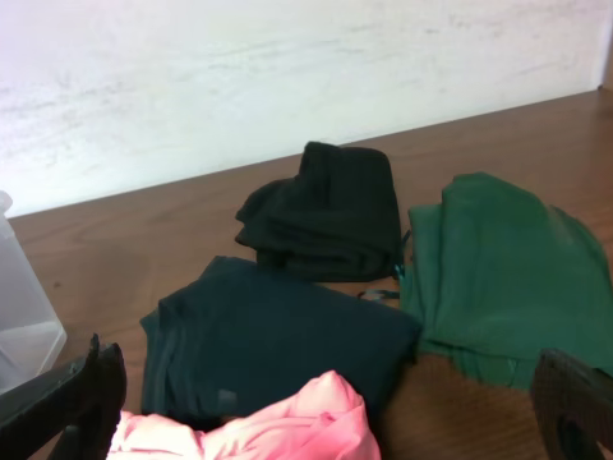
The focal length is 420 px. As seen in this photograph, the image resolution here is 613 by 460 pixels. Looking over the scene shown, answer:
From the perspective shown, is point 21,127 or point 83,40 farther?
point 21,127

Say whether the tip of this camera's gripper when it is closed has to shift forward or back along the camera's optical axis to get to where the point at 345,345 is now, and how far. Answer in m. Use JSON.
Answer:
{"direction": "forward", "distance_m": 0.173}

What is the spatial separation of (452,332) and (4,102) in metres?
0.607

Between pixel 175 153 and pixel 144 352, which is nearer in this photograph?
pixel 144 352

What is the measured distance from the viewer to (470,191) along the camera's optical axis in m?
0.296

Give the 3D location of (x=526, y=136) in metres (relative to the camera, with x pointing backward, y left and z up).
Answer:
(-0.534, -0.293, 0.125)

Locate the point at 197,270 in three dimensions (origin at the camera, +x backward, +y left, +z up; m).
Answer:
(-0.425, 0.110, -0.041)

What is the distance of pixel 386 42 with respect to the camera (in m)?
0.563

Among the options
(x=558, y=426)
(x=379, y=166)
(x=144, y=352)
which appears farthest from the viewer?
(x=379, y=166)

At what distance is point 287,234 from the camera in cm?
35.4

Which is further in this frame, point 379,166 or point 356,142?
point 356,142

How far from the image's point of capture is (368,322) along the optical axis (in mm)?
279

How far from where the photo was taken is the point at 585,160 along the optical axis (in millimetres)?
459

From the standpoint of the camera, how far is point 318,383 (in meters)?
0.225

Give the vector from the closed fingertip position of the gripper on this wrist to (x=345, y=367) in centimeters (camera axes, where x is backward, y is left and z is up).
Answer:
(-16.2, -2.0, -5.1)

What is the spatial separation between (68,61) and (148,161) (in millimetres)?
155

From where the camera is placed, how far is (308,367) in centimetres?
26.4

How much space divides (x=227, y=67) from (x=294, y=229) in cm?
31.1

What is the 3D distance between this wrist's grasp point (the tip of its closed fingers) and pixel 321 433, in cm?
12.6

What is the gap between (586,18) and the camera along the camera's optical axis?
1.883 ft

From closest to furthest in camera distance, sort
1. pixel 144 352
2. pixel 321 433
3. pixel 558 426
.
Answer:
pixel 558 426 < pixel 321 433 < pixel 144 352

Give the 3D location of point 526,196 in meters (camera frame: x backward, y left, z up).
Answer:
(-0.297, -0.163, 0.025)

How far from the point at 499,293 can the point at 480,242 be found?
3.7 centimetres

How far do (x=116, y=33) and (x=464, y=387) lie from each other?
548mm

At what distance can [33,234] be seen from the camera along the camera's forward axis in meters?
0.562

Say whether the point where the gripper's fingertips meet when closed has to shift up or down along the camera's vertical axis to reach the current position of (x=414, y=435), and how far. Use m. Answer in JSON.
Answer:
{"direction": "down", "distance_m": 0.088}

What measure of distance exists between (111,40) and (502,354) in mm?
555
